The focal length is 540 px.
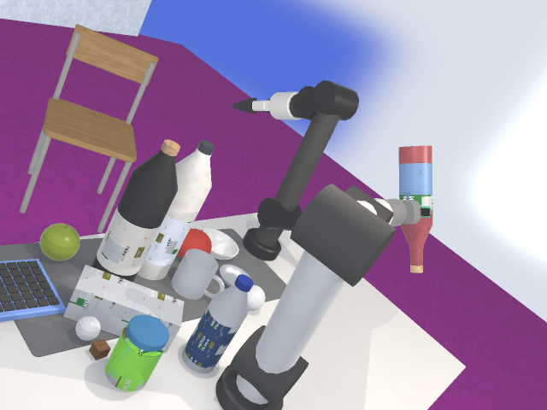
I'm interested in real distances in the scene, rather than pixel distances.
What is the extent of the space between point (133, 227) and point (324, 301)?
15.75 inches

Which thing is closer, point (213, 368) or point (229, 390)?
point (229, 390)

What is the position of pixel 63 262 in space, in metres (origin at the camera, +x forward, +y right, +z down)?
(1.020, -0.405, 0.112)

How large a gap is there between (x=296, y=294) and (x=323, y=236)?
128 millimetres

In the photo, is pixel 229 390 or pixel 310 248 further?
pixel 229 390

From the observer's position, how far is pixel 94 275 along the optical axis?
92.8 centimetres

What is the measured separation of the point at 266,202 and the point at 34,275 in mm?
618

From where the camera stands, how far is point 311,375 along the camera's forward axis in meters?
1.112

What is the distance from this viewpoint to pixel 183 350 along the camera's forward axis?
97.6 cm

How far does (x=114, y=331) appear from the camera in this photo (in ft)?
3.042

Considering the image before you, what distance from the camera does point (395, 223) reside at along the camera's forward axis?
1.193 metres

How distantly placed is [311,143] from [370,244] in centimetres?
69.3

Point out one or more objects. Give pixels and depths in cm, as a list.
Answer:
- bowl (221, 244): 135.6 cm
- bottle (139, 214): 95.1 cm
- ball (255, 298): 115.9 cm

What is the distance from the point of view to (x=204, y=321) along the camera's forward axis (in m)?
0.929

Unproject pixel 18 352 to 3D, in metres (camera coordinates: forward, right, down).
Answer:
(0.804, -0.390, 0.226)

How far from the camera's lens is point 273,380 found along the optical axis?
873mm

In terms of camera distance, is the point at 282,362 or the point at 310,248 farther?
the point at 282,362

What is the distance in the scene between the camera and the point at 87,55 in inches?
102.28
